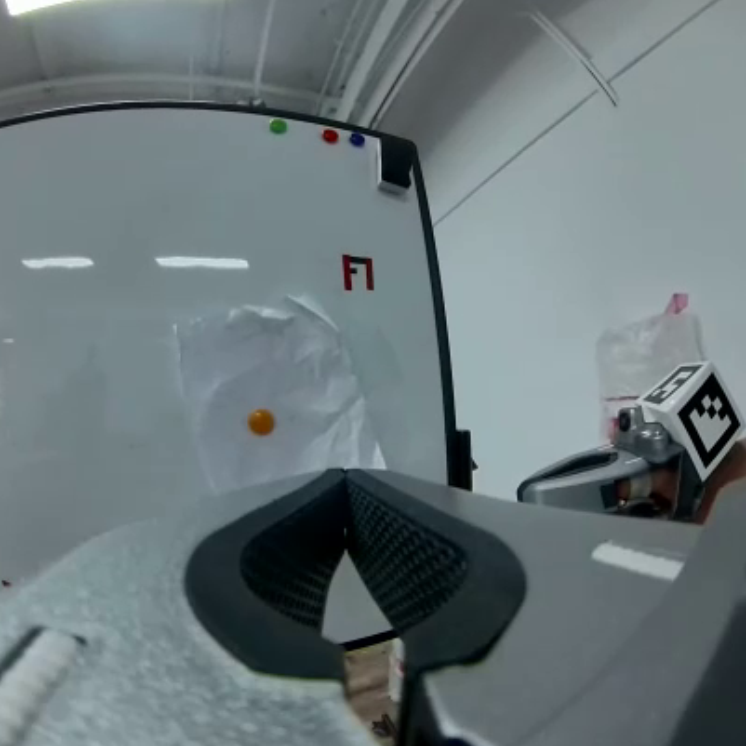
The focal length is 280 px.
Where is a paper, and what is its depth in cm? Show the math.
Position in the image: (279, 365)
Edge pixels: (187, 417), (355, 375)
Size in pixels = sqrt((355 - 187)**2 + (417 - 375)**2) = 173 px
Physical size ~ 21.5 cm
Distance = focal length * physical size / size in pixels = 280 * 21.5 / 173 = 34.8 cm
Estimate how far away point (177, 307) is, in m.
0.331
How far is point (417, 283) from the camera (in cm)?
45.0
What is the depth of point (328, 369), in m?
0.356
